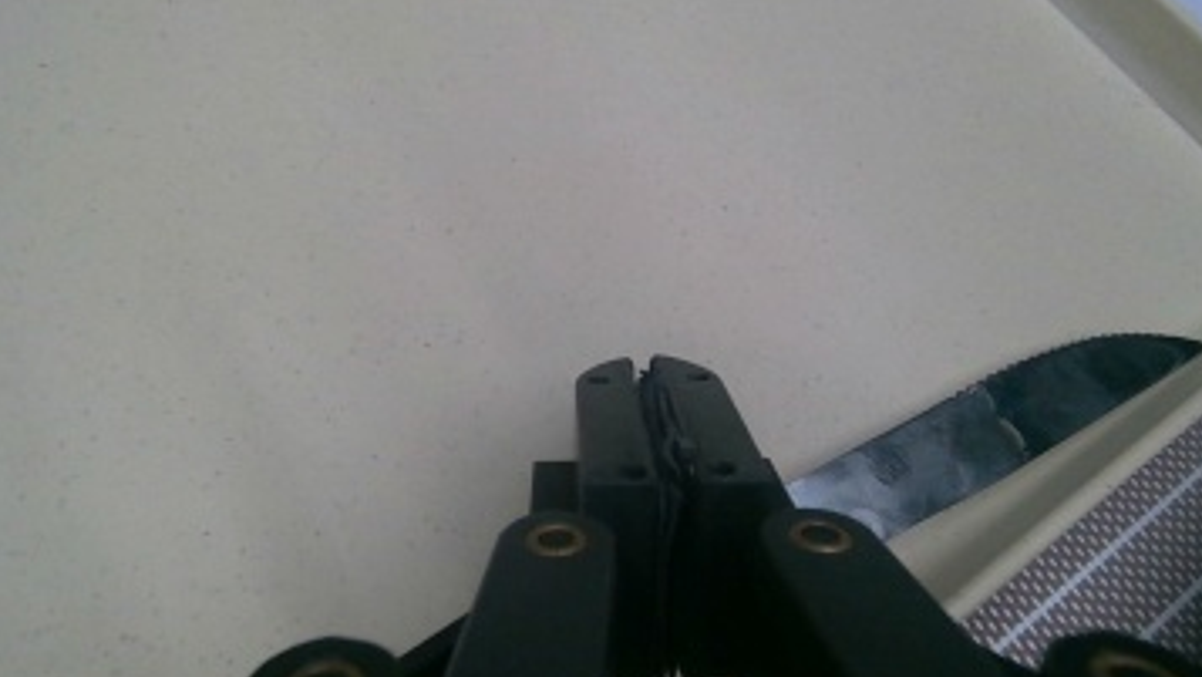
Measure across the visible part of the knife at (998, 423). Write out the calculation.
Real span ≈ 1.4 cm
Endpoints: (978, 385), (1019, 463)
Apparent span = √((1019 - 978)² + (463 - 385)²) = 88 px
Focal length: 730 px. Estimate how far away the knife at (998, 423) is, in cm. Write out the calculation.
Distance = focal length · real span / apparent span = 730 · 1.4 / 88 = 11.6 cm
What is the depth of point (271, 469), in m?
0.105
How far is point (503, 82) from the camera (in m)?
0.139
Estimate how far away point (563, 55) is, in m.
0.144
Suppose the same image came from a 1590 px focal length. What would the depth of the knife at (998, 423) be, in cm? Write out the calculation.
Distance = focal length · real span / apparent span = 1590 · 1.4 / 88 = 25.3 cm
